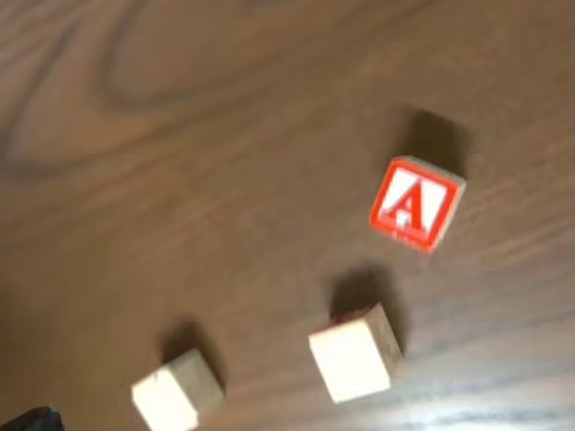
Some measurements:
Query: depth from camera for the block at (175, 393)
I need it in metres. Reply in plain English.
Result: The distance from the camera to the block at (175, 393) is 0.285 m.
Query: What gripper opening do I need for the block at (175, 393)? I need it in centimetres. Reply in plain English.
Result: The block at (175, 393) measures 4.0 cm across.
